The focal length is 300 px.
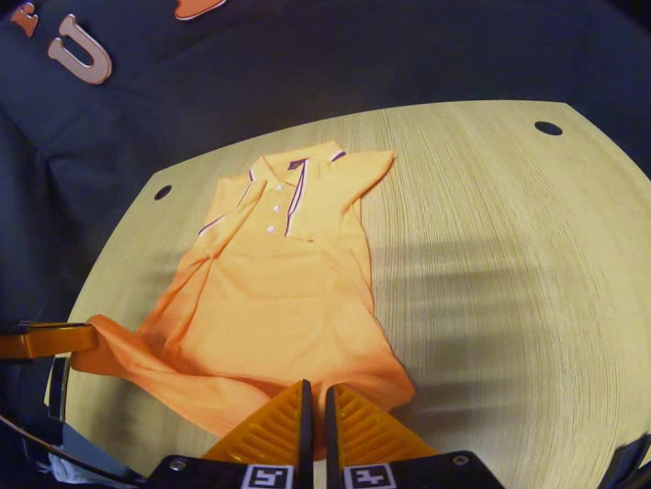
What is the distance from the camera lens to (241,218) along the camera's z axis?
40.3 cm

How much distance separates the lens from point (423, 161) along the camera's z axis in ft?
1.28

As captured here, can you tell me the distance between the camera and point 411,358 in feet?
0.70

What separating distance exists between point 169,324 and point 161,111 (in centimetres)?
58.3

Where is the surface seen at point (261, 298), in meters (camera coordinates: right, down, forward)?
(-0.067, 0.063, 0.298)

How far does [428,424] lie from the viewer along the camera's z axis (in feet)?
0.56

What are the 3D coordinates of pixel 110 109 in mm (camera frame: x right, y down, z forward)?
(-540, -409, 533)

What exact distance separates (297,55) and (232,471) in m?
0.62

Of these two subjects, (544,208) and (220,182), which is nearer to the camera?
(544,208)

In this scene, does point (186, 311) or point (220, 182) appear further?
point (220, 182)

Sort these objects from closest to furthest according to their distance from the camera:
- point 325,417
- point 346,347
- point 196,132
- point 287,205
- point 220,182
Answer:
point 325,417, point 346,347, point 287,205, point 220,182, point 196,132

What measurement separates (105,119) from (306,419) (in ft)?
2.84

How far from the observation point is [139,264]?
422mm

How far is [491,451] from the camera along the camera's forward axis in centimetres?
13.7

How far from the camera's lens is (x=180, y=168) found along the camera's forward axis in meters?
0.67

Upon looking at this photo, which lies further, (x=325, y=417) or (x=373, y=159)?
(x=373, y=159)

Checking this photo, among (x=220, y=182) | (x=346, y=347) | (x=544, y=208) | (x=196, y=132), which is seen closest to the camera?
(x=346, y=347)

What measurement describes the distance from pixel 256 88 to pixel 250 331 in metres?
0.53

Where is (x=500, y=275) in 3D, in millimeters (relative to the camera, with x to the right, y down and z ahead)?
(163, 29, 238)

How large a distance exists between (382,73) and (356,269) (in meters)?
0.45

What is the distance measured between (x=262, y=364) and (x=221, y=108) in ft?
1.94

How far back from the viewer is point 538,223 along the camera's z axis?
25.9cm

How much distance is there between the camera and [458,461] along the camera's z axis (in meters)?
0.06
